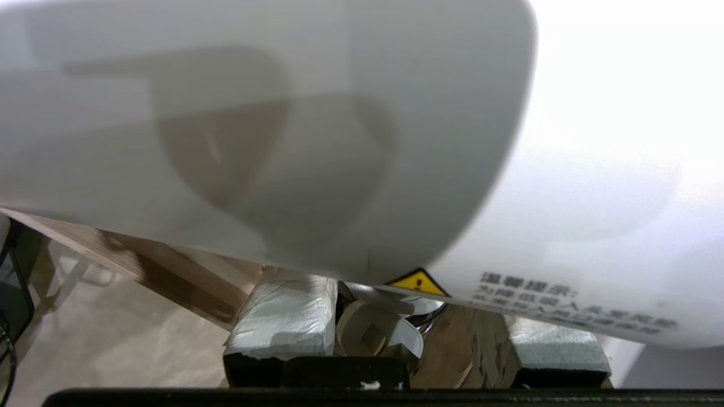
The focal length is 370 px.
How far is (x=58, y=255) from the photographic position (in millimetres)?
592

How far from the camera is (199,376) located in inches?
27.56

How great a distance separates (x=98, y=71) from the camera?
51 millimetres

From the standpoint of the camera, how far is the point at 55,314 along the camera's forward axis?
1.978 feet

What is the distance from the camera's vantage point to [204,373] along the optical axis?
2.305 ft

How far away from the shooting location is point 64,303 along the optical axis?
1.990 ft
